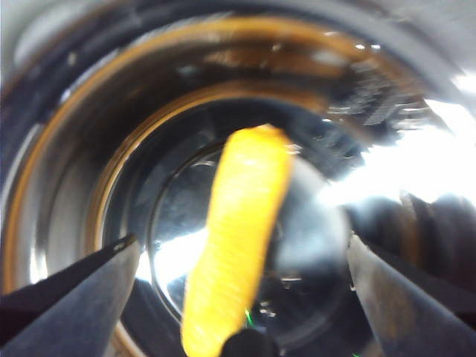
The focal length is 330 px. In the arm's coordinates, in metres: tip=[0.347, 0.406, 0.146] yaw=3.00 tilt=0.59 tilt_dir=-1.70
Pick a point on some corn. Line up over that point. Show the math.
Corn: pixel (236, 246)
Going straight down, the gripper lands at: (243, 244)
Gap right in the picture ≈ -0.004 m
Gap up in the picture ≈ -0.002 m
Picture right, in the arm's axes = (cos(yaw), sin(yaw)) = (cos(3.00), sin(3.00)) = (-0.990, 0.141)
Picture up, in the arm's axes = (-sin(yaw), cos(yaw)) = (-0.141, -0.990)
Move = gap right * picture right + gap up * picture up = -0.004 * (-0.990, 0.141) + (-0.002) * (-0.141, -0.990) = (0.004, 0.001) m
New position = tip + move = (0.347, 0.406) + (0.004, 0.001) = (0.351, 0.407) m
Length of the move = sqrt(0.004^2 + 0.001^2) = 0.004 m
Lined up already (within 0.02 m)? 0.004 < 0.02, so yes
